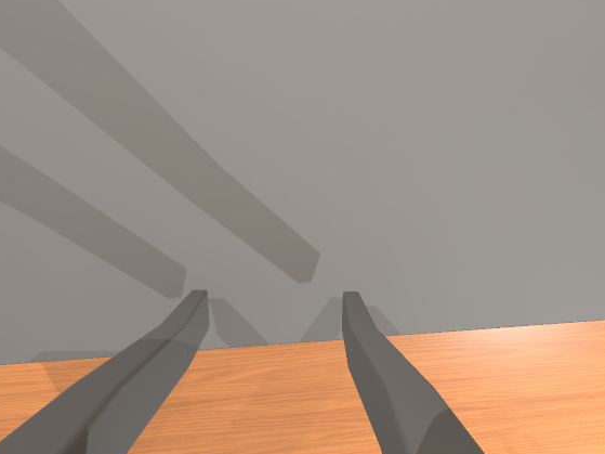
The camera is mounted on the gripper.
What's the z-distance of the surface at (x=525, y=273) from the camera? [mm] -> 137
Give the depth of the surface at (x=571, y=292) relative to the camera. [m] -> 0.141
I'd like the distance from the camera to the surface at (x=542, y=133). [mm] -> 118
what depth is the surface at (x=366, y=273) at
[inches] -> 5.2
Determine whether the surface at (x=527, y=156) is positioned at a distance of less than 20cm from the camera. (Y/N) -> Y
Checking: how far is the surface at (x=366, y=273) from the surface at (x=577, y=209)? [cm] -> 7.3
